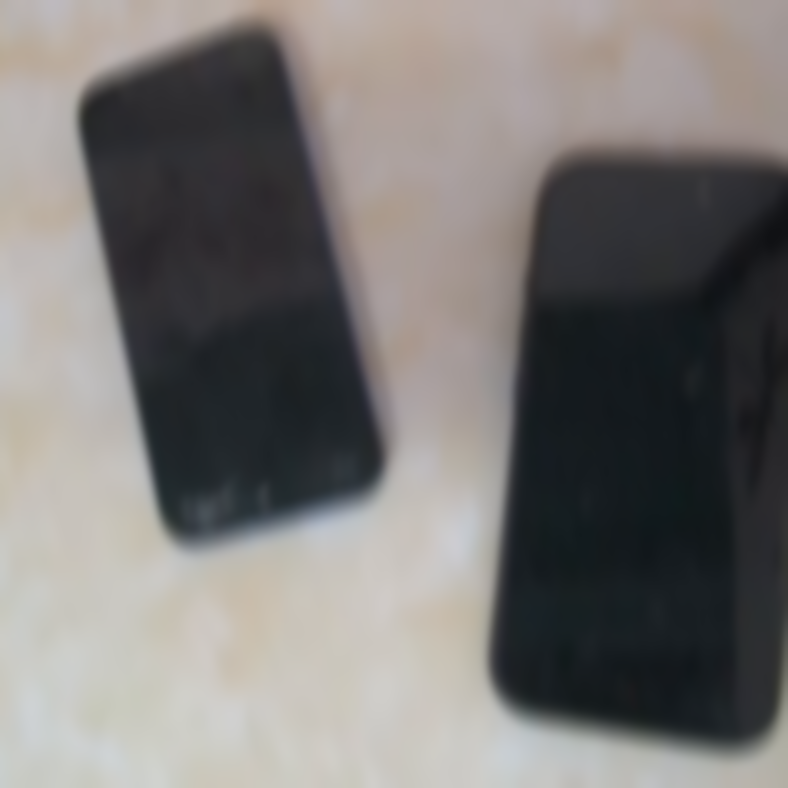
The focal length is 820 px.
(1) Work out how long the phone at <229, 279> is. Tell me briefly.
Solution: Roughly 0.146m at its longest.
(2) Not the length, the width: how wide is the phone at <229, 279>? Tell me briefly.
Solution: The phone at <229, 279>: about 0.070m.
